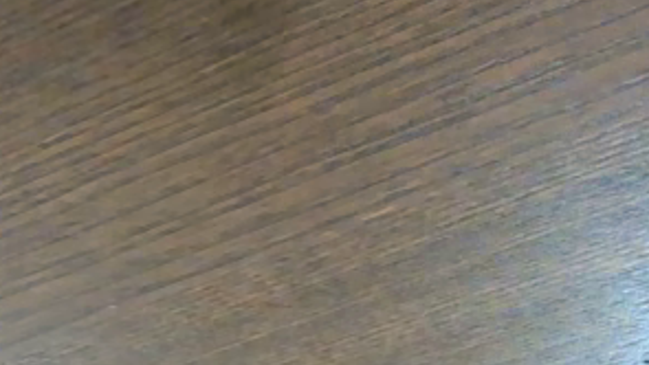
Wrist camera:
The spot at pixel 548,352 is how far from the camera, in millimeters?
182 mm.
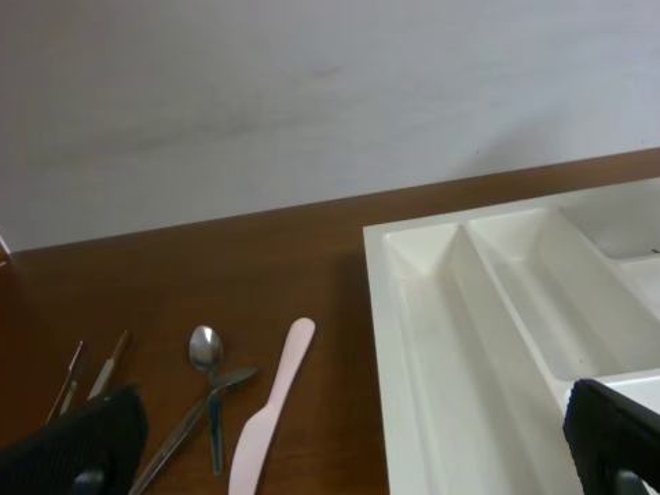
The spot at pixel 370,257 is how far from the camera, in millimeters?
381 mm.
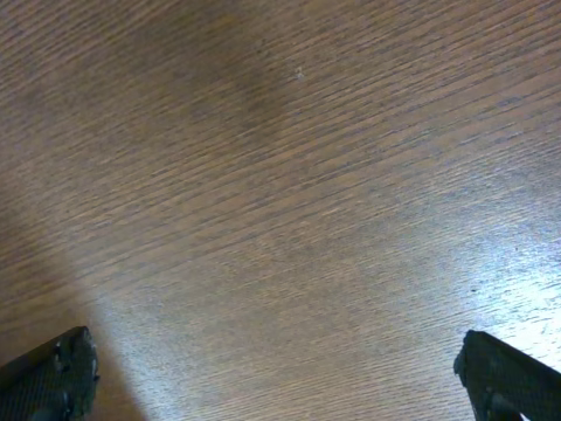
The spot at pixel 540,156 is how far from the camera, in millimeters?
157 mm.
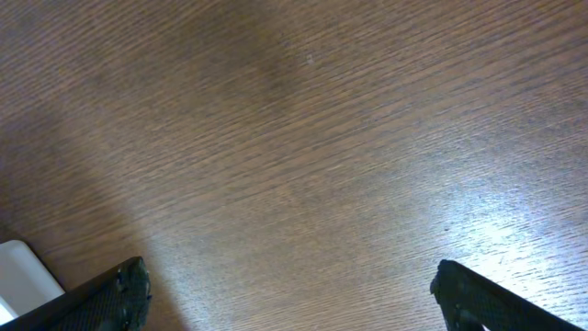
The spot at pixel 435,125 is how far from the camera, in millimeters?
160 mm.
